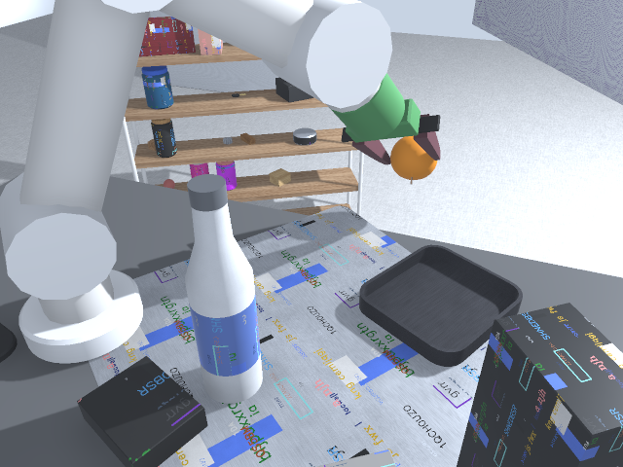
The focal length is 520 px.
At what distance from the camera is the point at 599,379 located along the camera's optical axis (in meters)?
0.31

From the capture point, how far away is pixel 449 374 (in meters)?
0.54

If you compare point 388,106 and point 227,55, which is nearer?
point 388,106

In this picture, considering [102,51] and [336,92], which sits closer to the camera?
[102,51]

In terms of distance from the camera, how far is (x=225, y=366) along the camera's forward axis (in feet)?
1.59

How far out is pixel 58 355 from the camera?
549 millimetres

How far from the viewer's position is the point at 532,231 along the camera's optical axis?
2.04 meters

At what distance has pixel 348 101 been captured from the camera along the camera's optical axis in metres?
0.52

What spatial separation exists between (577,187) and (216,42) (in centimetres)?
168.5

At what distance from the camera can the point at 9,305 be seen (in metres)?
0.64

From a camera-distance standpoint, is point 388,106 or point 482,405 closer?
point 482,405

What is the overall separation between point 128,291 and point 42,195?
162mm

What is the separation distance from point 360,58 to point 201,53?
1.25m

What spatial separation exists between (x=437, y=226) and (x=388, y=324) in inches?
61.07

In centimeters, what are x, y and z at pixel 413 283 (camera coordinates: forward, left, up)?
(66.1, -12.9, -6.3)

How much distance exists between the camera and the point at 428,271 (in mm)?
680

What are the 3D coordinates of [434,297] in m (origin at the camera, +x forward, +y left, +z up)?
(0.639, -0.151, -0.078)
